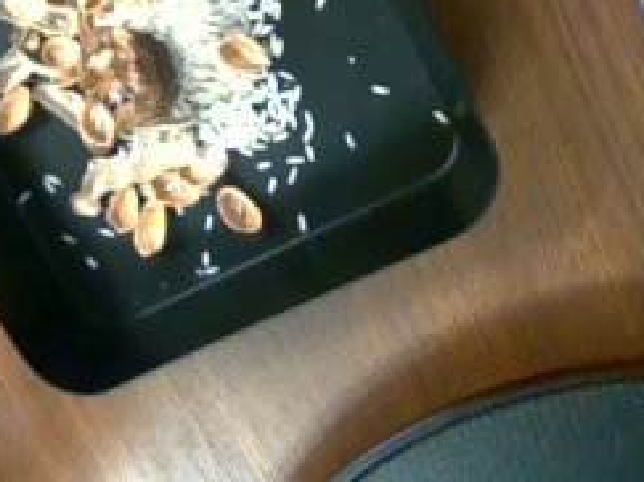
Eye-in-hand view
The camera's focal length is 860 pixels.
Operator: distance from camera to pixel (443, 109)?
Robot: 31 cm
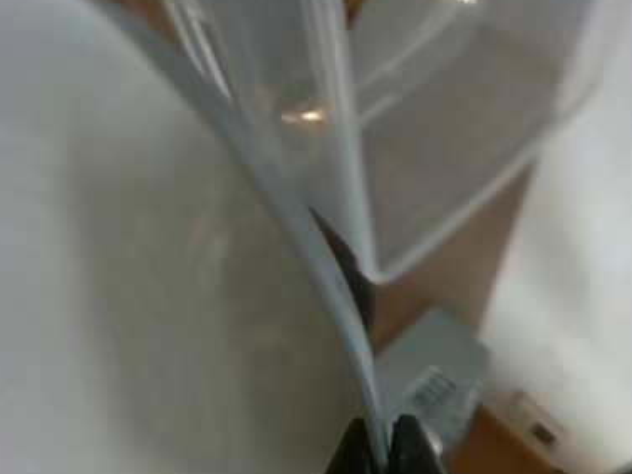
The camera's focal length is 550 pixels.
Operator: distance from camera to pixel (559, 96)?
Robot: 29 cm
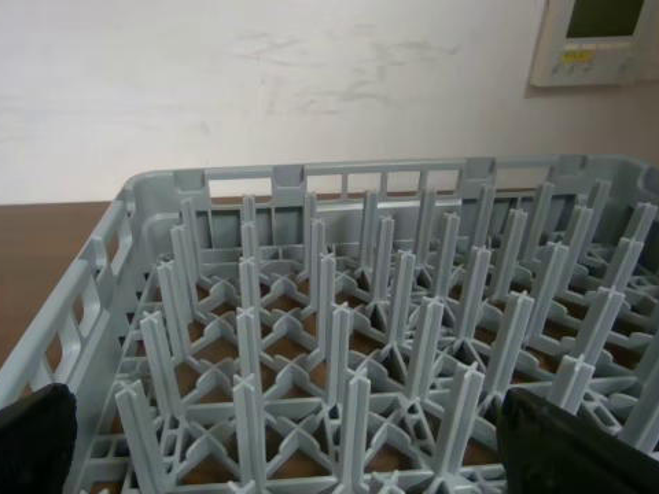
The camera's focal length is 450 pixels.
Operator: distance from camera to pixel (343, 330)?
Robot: 26 cm
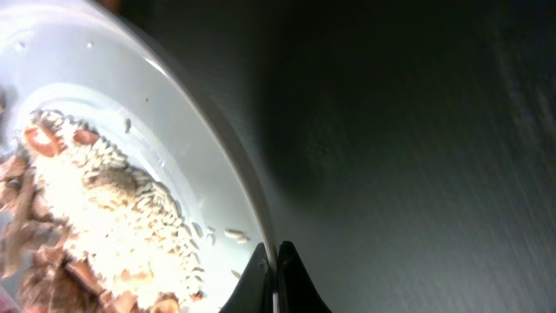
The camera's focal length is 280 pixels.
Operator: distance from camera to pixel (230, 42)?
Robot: 20 cm
